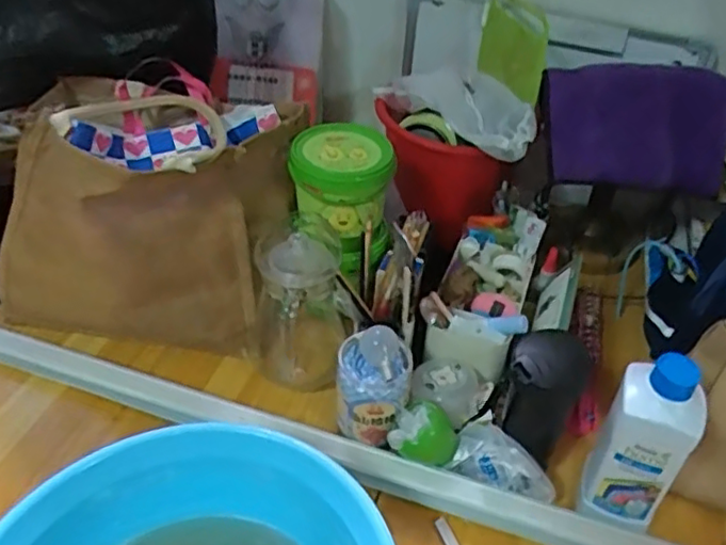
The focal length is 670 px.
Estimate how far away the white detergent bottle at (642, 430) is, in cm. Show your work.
Edges: (685, 355), (612, 523)
True span ≈ 18.8 cm
Span in pixels = sqrt((685 - 612)^2 + (523 - 355)^2) = 183 px
Depth = focal length * true span / span in pixels = 670 * 18.8 / 183 = 68.8 cm
